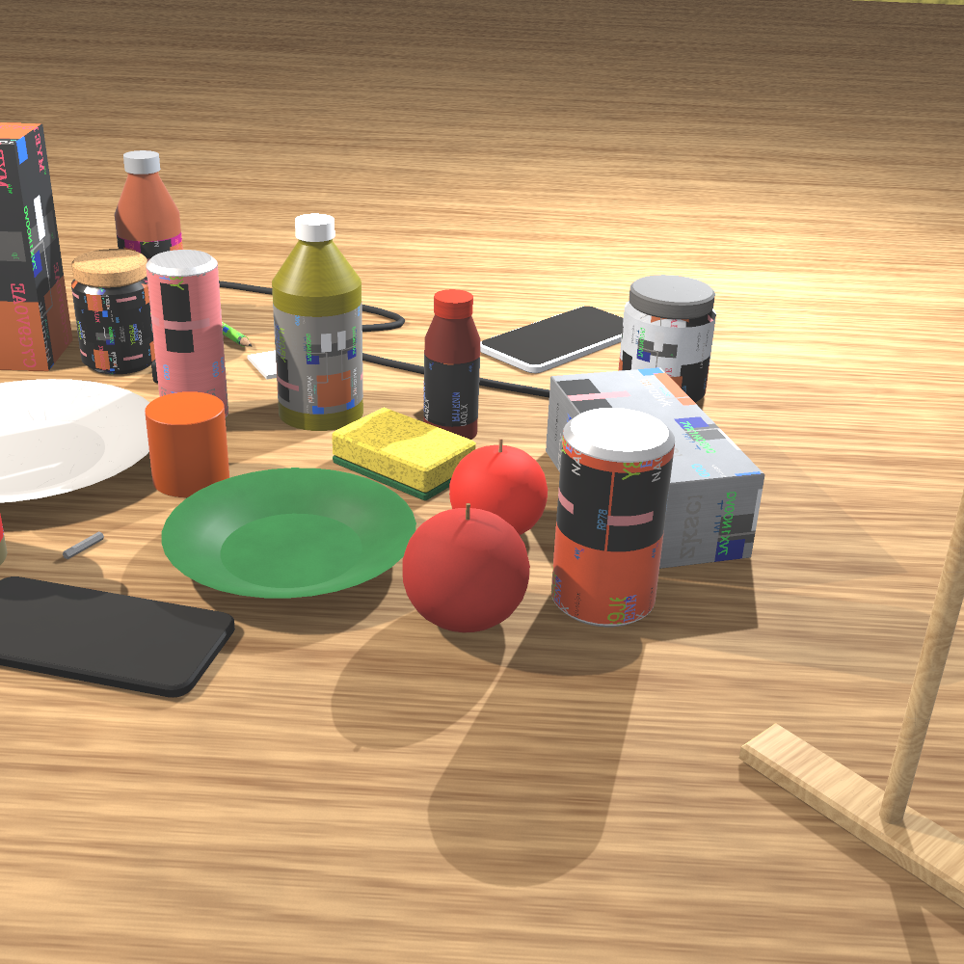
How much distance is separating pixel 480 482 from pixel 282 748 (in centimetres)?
23.5

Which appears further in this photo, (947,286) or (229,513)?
(947,286)

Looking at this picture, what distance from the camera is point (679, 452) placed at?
0.806m

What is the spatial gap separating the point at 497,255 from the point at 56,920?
0.973m

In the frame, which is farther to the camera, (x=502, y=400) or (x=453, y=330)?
(x=502, y=400)

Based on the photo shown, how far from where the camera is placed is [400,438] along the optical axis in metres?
0.897

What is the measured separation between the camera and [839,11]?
3.395 m

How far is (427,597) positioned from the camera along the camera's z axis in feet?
2.289

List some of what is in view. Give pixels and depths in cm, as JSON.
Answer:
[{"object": "jar", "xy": [113, 310], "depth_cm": 101.1}]

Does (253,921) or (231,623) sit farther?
(231,623)

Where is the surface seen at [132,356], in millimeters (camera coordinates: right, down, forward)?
(-302, -109, 1036)

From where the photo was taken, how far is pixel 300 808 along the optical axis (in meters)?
0.596

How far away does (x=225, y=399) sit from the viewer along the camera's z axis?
962 mm

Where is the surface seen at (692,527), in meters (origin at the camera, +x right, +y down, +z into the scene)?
(0.139, 0.030, 0.790)

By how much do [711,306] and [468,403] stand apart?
8.82 inches

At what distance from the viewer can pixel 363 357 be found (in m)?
1.085

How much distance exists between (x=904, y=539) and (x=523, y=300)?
0.525m

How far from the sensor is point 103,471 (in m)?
0.862
